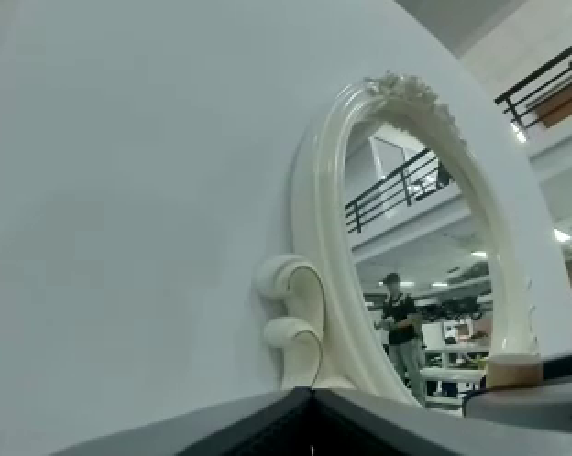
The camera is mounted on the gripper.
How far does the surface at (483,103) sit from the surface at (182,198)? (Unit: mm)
1328
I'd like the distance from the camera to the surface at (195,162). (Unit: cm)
31.8
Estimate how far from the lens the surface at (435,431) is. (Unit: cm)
5.6
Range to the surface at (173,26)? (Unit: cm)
38.1
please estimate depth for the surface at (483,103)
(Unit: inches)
40.1
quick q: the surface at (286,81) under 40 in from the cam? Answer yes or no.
yes
